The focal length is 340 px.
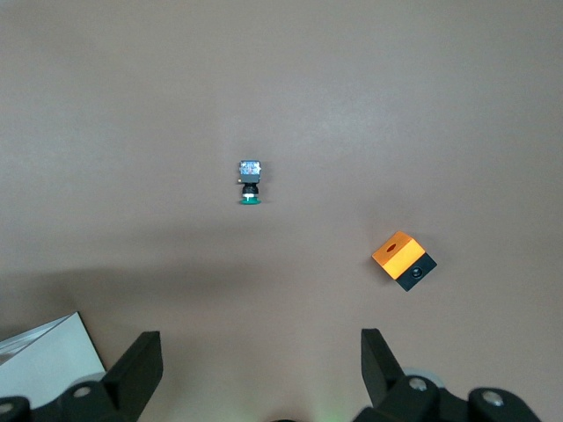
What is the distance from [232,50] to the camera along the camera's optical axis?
0.600m

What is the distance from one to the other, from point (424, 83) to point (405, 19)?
0.115 metres

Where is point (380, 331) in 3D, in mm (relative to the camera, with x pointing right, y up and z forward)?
(193, -237, 677)

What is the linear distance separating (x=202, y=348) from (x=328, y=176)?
1.390 ft

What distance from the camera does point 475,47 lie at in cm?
59.7

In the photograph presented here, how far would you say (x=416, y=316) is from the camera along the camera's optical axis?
67.2 cm

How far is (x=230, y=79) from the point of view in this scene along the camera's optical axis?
1.992 ft

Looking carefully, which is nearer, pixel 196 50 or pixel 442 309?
pixel 196 50

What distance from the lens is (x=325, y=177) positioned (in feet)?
2.073

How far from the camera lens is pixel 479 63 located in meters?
0.601

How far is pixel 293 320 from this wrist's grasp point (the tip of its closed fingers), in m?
0.534

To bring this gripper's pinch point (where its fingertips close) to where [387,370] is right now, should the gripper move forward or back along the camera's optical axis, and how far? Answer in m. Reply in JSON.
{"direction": "back", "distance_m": 0.048}

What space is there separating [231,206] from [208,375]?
1.161 ft

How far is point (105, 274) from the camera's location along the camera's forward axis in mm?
659

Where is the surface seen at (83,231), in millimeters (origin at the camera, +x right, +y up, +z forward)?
(-384, -37, 648)

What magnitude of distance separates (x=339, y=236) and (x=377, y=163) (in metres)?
0.155

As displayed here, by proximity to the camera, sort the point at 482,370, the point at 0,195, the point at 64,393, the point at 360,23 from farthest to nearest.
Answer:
the point at 482,370 → the point at 0,195 → the point at 360,23 → the point at 64,393

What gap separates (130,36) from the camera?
59.7cm

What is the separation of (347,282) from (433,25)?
0.491m

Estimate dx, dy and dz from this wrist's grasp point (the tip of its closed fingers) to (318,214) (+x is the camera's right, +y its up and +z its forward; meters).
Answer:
(0.077, 0.055, 0.479)

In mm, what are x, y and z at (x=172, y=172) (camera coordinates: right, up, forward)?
(-206, 74, 632)

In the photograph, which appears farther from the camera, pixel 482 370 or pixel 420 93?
pixel 482 370

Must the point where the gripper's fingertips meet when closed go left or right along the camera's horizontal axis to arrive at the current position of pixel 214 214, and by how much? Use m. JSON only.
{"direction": "left", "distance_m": 0.120}

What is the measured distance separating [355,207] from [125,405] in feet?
1.840

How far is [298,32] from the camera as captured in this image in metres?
0.595

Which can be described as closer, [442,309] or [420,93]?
[420,93]

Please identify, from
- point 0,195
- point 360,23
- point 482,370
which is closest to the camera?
point 360,23
